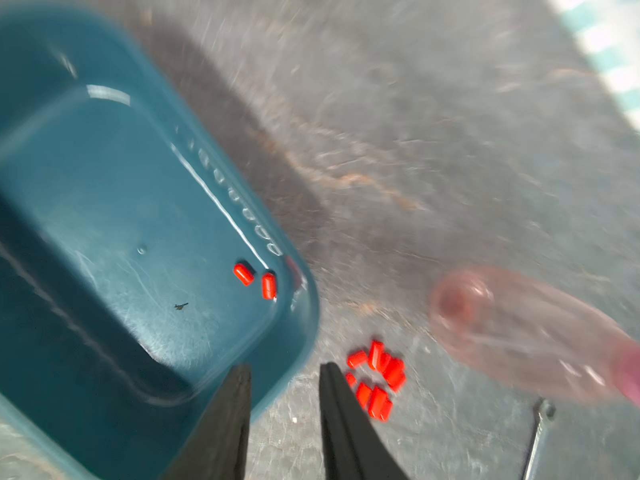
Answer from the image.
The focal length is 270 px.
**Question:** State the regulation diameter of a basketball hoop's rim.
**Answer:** A regulation basketball rim is 18 inches (about 46 cm) in diameter.

**Question:** Before approaching the wrench at <538, 436>, how far must I move horizontally and vertically to be lined up? Give it in inches. Answer in JSON. Count right and down as positive.
**Answer:** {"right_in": 10.9, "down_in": 9.0}

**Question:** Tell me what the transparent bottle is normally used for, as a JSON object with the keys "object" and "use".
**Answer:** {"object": "bottle", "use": "holding liquids"}

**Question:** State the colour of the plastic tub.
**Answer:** The plastic tub is dark teal blue.

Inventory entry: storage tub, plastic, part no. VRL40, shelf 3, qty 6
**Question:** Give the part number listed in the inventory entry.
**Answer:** VRL40

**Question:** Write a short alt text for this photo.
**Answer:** A gripper reaches over a grey surface with small red pieces, some of them inside a blue plastic tub, near a clear bottle.

